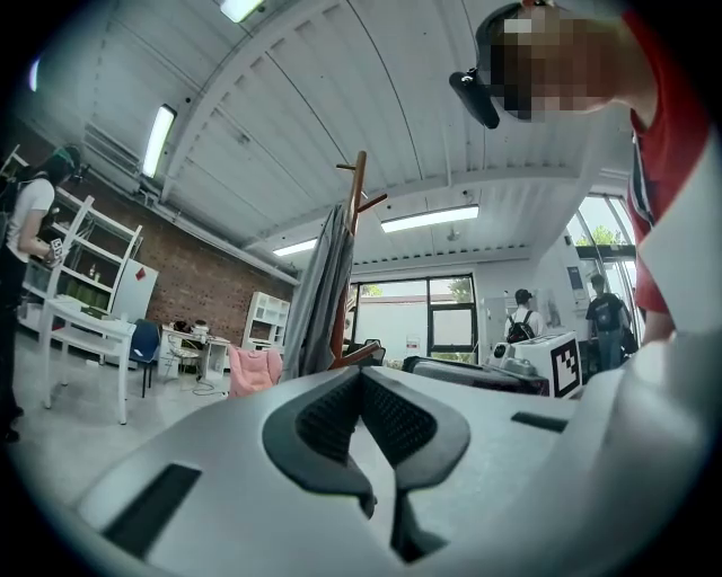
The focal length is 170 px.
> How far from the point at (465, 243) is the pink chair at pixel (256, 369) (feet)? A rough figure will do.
13 feet.
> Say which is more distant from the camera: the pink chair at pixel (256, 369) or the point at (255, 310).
The point at (255, 310).
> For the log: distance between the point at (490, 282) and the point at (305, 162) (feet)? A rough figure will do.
13 feet.
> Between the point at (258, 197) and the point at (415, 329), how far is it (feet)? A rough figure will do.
13 feet.
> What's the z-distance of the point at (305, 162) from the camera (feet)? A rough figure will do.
6 feet.
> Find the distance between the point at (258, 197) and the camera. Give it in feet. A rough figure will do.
7 feet.
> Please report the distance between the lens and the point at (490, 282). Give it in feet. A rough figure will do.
10 feet.
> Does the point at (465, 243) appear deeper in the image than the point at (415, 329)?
No.
